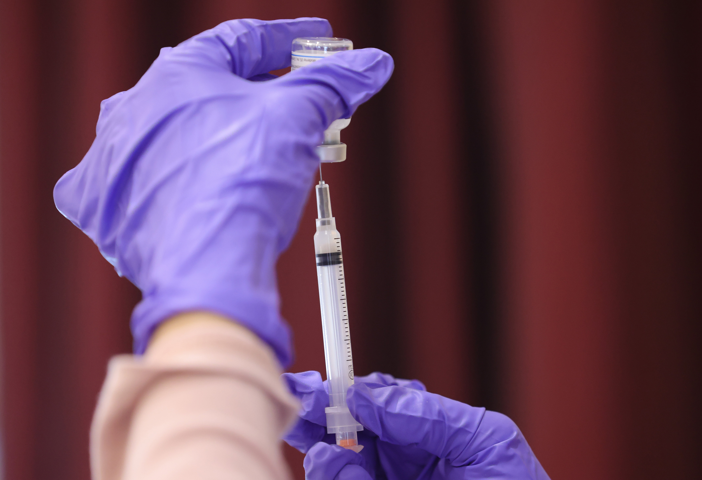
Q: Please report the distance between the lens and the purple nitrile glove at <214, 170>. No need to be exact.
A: approximately 23 centimeters
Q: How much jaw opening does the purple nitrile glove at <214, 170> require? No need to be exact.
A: approximately 9 centimeters
